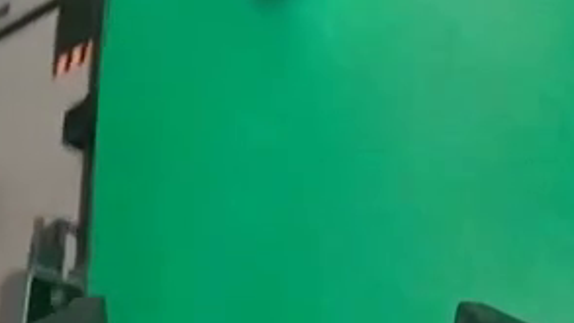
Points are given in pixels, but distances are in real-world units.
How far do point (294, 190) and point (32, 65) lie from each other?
2.040 metres

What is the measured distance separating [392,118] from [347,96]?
31 millimetres

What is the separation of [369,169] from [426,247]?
0.052 metres

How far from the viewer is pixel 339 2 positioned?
15.07 inches

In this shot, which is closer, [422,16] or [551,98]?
[551,98]

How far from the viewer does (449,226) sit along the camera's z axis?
0.293 meters

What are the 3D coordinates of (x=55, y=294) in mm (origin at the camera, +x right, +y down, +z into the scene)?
(-138, 79, 362)

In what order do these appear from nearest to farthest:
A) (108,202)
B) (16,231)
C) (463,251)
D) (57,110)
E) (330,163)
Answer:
(463,251)
(330,163)
(108,202)
(16,231)
(57,110)

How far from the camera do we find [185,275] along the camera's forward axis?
353mm

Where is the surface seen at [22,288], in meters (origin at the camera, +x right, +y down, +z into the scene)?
(-0.153, 0.073, 0.349)

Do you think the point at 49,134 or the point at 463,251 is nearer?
the point at 463,251

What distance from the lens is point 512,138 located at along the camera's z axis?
29.8 cm

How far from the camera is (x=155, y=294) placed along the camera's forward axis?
356mm

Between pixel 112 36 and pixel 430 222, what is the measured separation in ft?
0.974

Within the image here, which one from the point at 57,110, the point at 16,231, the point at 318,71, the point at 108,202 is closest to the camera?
the point at 318,71

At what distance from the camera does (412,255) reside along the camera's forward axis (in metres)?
0.296

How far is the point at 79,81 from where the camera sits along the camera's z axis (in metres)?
1.963

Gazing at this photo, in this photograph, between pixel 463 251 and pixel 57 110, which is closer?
pixel 463 251

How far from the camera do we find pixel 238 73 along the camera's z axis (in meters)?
0.400

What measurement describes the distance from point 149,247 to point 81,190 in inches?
3.40

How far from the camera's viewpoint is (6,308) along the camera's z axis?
1.139 feet

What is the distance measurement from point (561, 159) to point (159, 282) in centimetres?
21.6

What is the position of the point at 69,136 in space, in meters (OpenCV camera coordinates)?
(-0.162, -0.019, 0.463)
